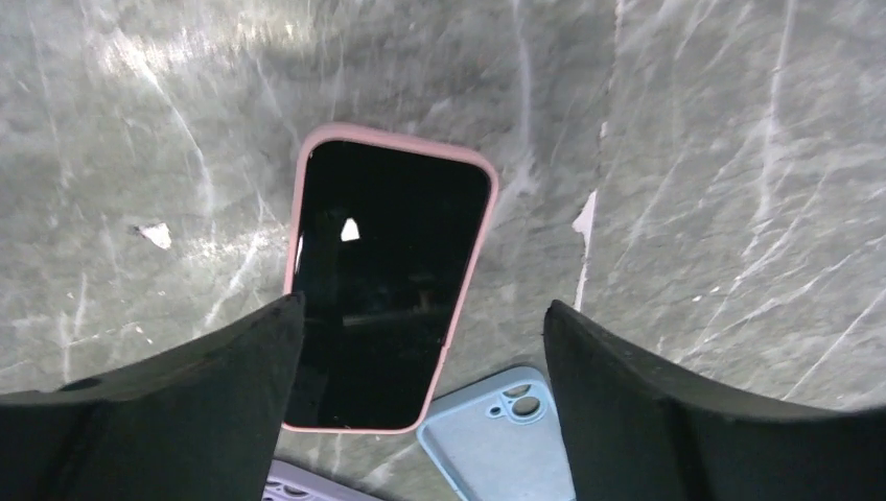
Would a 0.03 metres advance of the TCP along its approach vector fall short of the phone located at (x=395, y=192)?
yep

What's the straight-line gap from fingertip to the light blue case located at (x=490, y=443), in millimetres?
154 millimetres

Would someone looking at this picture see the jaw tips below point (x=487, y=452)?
nope

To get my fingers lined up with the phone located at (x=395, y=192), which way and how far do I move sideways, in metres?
left: 0.012 metres

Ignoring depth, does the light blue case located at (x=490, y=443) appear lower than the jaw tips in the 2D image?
yep

